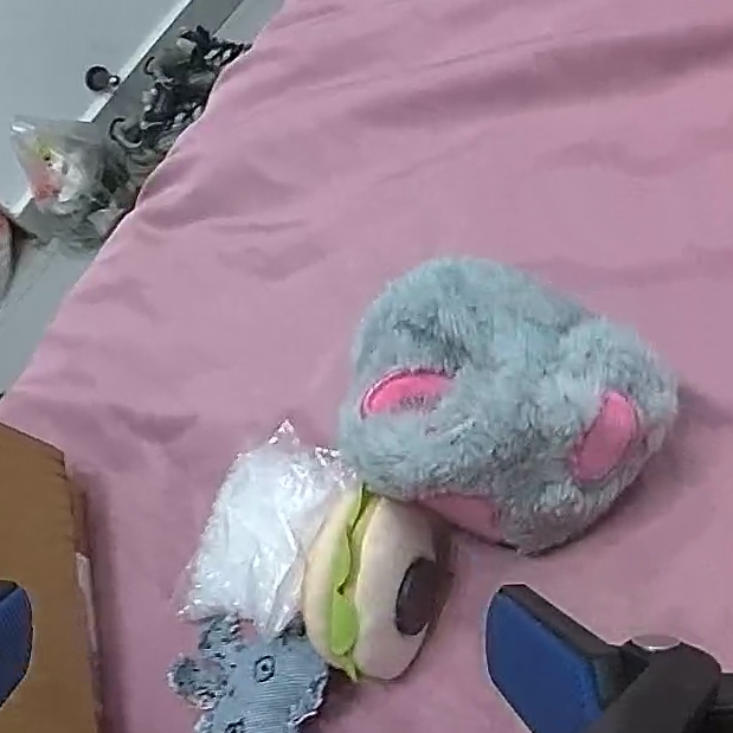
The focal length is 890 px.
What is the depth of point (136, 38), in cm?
138.1
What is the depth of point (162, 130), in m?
1.180
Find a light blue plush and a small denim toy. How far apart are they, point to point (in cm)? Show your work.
Light blue plush: at (529, 364), depth ≈ 21.7 cm
Small denim toy: at (254, 689), depth ≈ 27.3 cm
Difference in the image plane ≈ 12.5 cm
Depth difference = 27.3 − 21.7 = 5.6 cm
Straight-line distance = √(difference in the image plane² + depth difference²) = √(12.5² + 5.6²) = 13.7 cm
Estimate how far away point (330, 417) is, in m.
0.325
